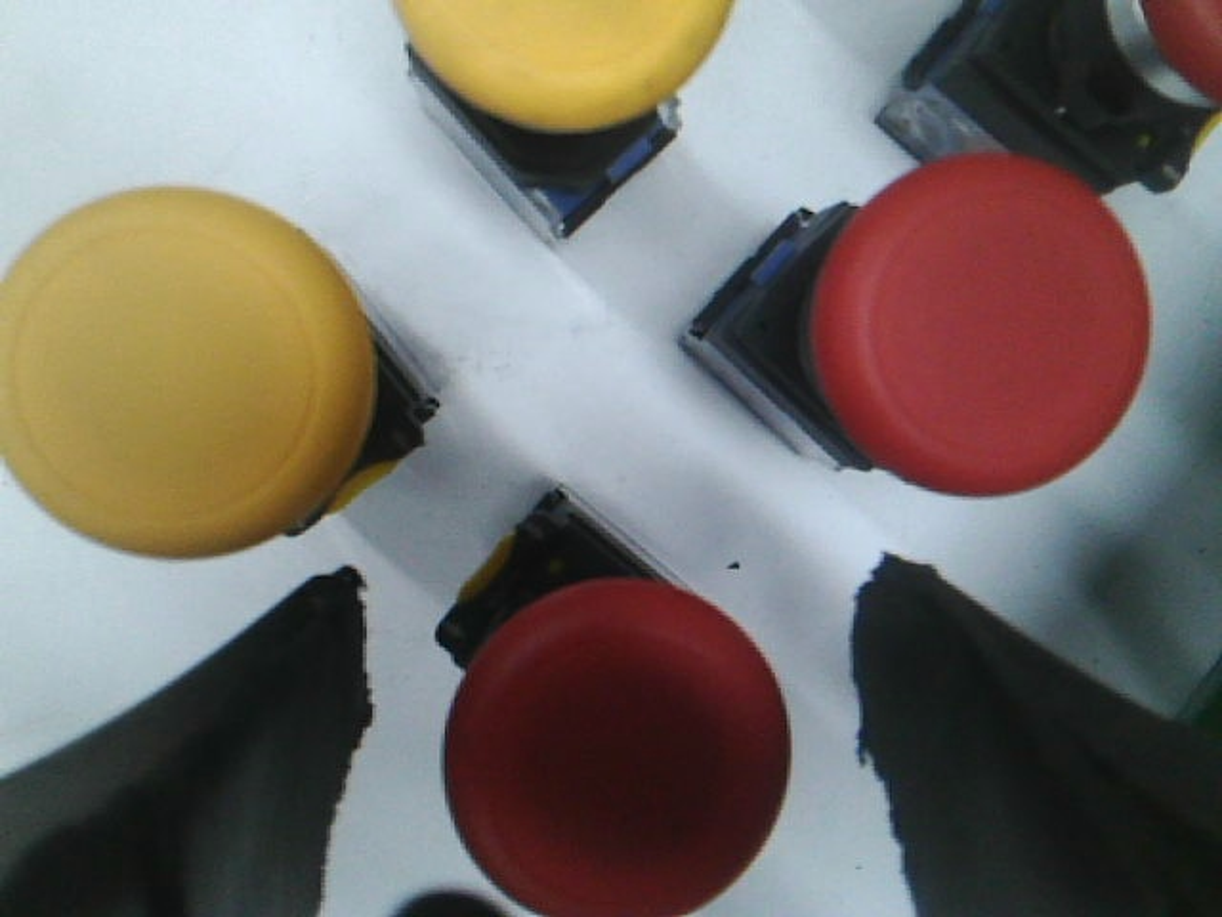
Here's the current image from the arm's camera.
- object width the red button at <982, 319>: 38 millimeters.
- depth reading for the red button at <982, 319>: 103 millimeters.
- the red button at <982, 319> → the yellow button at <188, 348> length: 84 millimeters.
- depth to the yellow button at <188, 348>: 94 millimeters.
